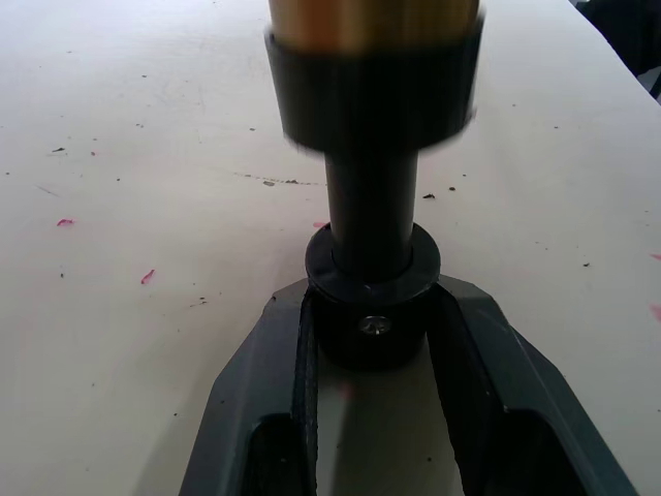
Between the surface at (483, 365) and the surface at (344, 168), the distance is 3.8 cm.
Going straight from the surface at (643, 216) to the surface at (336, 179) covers 12.4 cm.
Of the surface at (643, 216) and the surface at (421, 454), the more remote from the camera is the surface at (643, 216).
